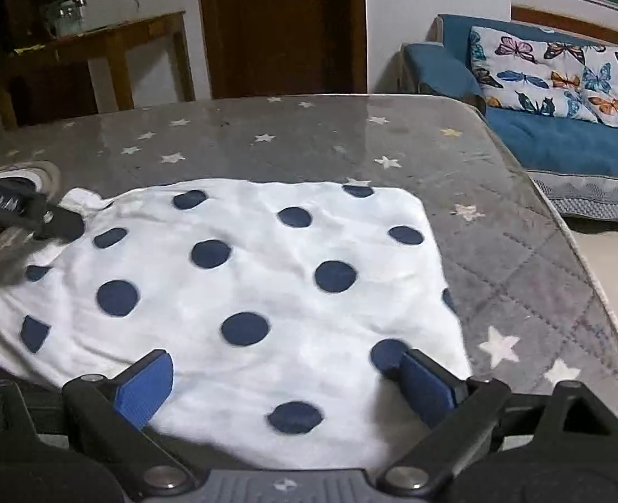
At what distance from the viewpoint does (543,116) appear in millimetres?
1474

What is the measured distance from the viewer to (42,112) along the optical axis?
2.291m

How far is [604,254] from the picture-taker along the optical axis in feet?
4.124

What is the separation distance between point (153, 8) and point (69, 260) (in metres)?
2.267

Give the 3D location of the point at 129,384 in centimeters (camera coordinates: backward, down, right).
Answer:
(-10.3, 3.7, -5.0)

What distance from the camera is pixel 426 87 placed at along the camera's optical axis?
4.000 ft

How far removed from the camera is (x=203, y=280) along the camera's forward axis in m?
0.187

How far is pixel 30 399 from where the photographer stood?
7.6cm

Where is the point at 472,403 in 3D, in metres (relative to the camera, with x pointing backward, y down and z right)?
(-0.082, 0.033, 0.036)

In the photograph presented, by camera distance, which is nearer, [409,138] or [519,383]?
[519,383]

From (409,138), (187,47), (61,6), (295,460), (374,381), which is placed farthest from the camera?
(187,47)

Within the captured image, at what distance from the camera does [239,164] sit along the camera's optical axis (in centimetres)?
36.6

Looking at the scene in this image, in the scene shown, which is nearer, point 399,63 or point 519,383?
point 519,383

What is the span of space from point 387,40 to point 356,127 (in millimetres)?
1774

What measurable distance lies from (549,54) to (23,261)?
6.981 feet

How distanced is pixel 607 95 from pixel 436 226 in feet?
6.697

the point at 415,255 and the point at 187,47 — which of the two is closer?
the point at 415,255

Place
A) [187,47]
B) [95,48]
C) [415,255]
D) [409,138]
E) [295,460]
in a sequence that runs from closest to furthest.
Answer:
1. [295,460]
2. [415,255]
3. [409,138]
4. [95,48]
5. [187,47]

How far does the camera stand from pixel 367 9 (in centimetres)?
180.4

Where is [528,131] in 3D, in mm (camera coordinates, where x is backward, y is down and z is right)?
(-1324, -443, 817)

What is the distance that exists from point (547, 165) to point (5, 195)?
1530 millimetres

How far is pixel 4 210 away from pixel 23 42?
2.940 metres

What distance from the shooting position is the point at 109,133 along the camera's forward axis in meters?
0.486
